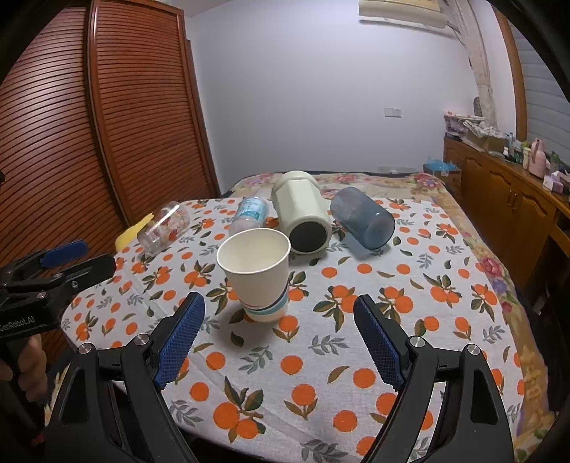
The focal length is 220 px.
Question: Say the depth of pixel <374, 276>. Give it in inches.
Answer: 10.3

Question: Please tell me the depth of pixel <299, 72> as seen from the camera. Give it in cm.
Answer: 165.5

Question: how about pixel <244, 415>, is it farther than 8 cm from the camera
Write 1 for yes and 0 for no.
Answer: 1

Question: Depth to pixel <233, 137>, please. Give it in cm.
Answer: 218.1

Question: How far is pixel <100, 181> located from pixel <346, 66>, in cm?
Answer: 210.4

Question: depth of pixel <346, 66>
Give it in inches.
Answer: 59.6

